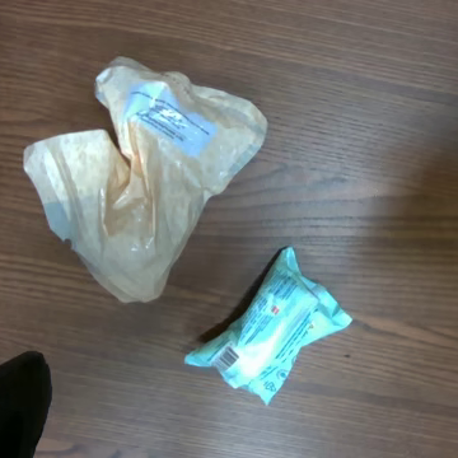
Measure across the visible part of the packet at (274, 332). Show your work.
Actual size: about 11.3 cm
Edge pixels: (228, 384), (317, 284)
Size in the image = sqrt((317 - 228)^2 + (384 - 284)^2) = 134 px
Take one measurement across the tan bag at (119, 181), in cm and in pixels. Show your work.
Actual size: about 16.1 cm
Edge pixels: (74, 249), (189, 80)
Size in the image = sqrt((189 - 74)^2 + (249 - 80)^2) = 204 px
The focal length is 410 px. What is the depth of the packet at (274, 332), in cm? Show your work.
Distance = focal length * actual size / size in the image = 410 * 11.3 / 134 = 34.6 cm
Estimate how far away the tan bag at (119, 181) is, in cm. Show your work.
Distance = focal length * actual size / size in the image = 410 * 16.1 / 204 = 32.4 cm
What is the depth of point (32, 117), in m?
0.35
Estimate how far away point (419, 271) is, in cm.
38.5
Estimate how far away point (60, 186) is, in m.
0.30
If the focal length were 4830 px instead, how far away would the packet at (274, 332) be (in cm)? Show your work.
Distance = focal length * actual size / size in the image = 4830 * 11.3 / 134 = 407.3 cm
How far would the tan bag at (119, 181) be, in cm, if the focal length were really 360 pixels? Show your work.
Distance = focal length * actual size / size in the image = 360 * 16.1 / 204 = 28.4 cm
